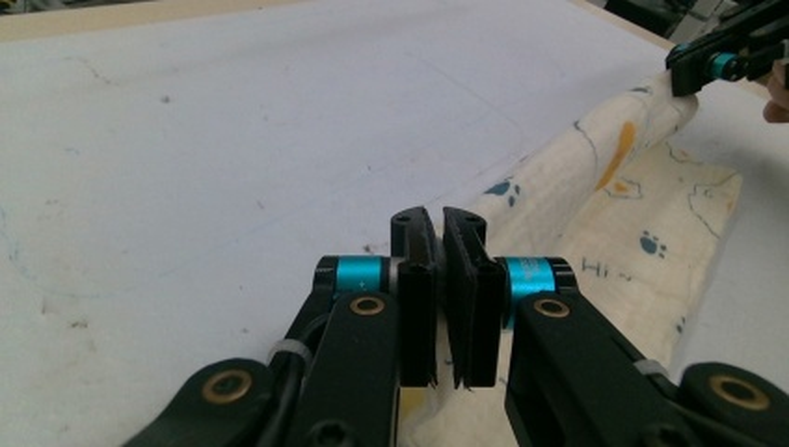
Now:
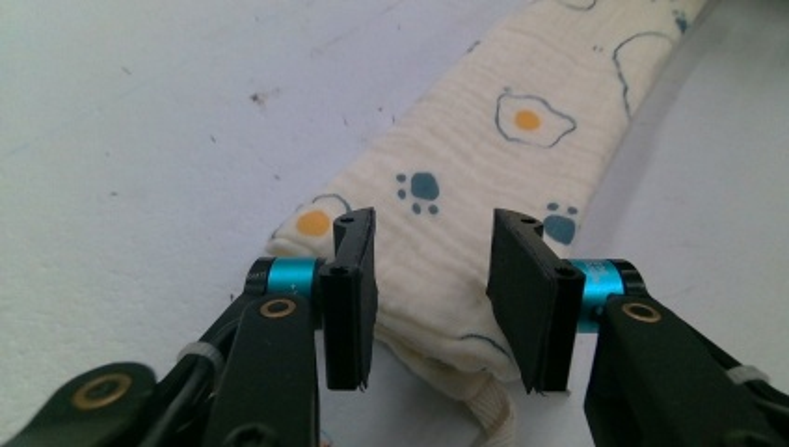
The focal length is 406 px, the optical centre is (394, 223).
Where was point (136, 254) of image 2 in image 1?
hidden
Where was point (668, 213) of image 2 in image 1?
hidden
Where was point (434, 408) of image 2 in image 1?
out of view
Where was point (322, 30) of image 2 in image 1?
[424, 187]
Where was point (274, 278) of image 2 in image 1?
on the gripper
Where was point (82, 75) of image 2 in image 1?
[224, 203]
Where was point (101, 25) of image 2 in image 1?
[242, 156]
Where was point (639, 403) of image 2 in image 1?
on the gripper
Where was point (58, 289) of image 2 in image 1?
hidden
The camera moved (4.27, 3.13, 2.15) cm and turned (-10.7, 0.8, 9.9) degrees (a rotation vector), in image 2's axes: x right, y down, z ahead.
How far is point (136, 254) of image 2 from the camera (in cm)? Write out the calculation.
Match in image 1: hidden, so can't triangulate
Depth ≈ 12.9 cm
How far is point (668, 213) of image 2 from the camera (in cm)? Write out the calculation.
Match in image 1: hidden, so can't triangulate
Depth ≈ 16.2 cm
